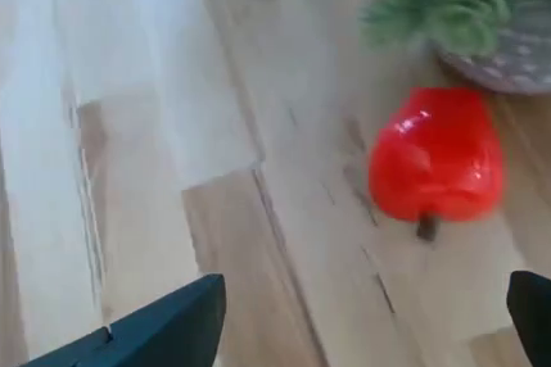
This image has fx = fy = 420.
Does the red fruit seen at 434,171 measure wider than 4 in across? nope
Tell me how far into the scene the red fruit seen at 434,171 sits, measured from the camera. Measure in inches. roughly 6.3 in
